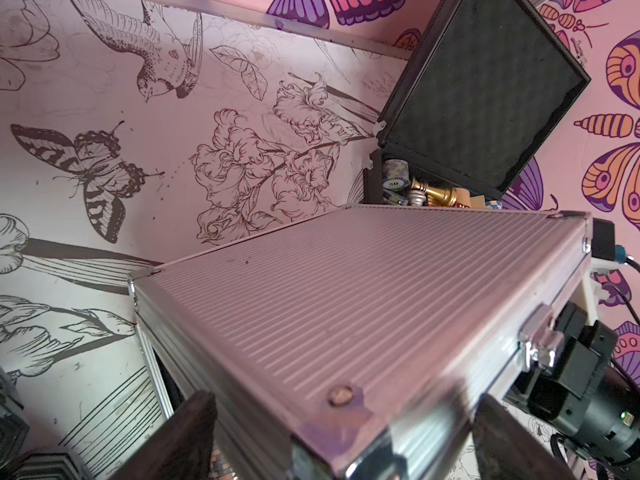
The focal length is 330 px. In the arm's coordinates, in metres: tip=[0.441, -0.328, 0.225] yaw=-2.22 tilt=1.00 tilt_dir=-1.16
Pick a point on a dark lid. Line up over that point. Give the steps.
Dark lid: at (493, 79)
Going straight down, the gripper lands at: (345, 410)
Offset right in the picture ≈ 0.297 m
Offset up in the picture ≈ 0.332 m
Picture right, in the arm's axes = (cos(yaw), sin(yaw)) = (cos(-2.22), sin(-2.22)) = (-0.605, -0.797)
Picture up, in the arm's axes = (-sin(yaw), cos(yaw)) = (0.797, -0.605)
Move = offset right × picture right + offset up × picture up = 0.297 × (-0.605, -0.797) + 0.332 × (0.797, -0.605) = (0.085, -0.438) m
Target = tip + move = (0.441, -0.328) + (0.085, -0.438) = (0.526, -0.766) m
Distance to move = √(0.085² + (-0.438)²) = 0.446 m
Lined up before the move (within 0.02 m)? 0.446 ≥ 0.02, so no
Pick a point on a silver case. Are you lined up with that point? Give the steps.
Silver case: at (386, 301)
Going straight down, the gripper lands at: (345, 410)
Offset right in the picture ≈ 0.027 m
Offset up in the picture ≈ 0.033 m
Picture right, in the arm's axes = (cos(yaw), sin(yaw)) = (cos(-2.22), sin(-2.22)) = (-0.605, -0.797)
Picture up, in the arm's axes = (-sin(yaw), cos(yaw)) = (0.797, -0.605)
Move = offset right × picture right + offset up × picture up = 0.027 × (-0.605, -0.797) + 0.033 × (0.797, -0.605) = (0.010, -0.041) m
Target = tip + move = (0.441, -0.328) + (0.010, -0.041) = (0.451, -0.369) m
Distance to move = √(0.010² + (-0.041)²) = 0.042 m
Lined up (within 0.02 m)? 0.042 ≥ 0.02, so no
